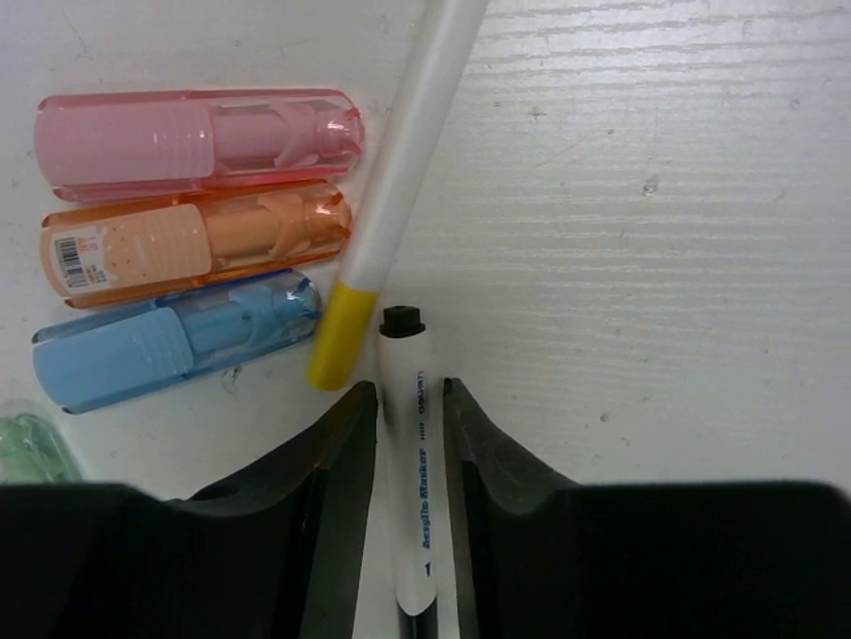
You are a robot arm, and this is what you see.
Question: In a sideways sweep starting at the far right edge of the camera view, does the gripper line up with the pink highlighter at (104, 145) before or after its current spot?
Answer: after

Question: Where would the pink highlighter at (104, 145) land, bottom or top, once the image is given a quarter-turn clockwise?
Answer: top

